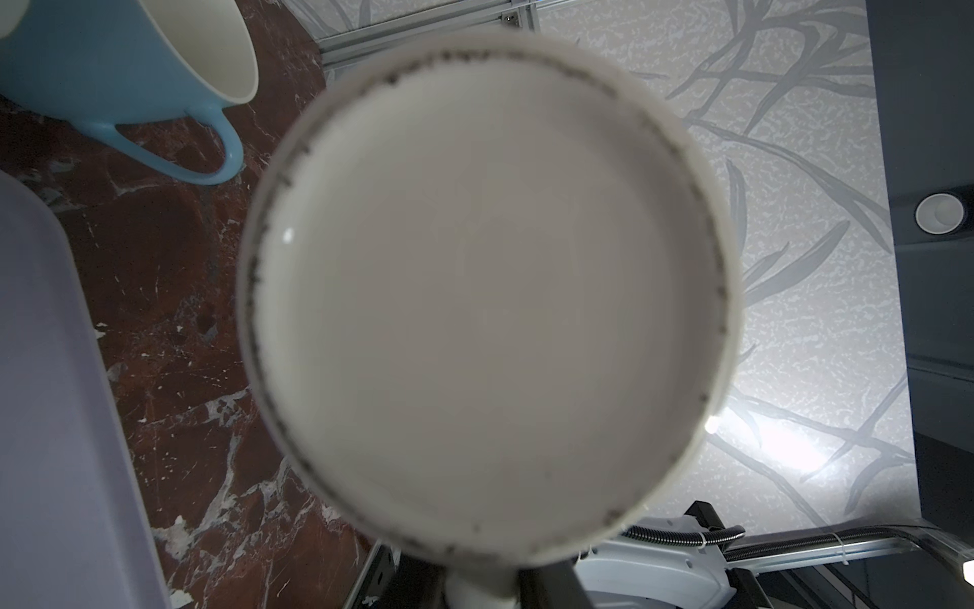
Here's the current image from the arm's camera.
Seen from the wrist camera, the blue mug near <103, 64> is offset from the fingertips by 17.6 centimeters to the left.
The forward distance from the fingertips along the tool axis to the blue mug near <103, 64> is 12.4 centimeters.
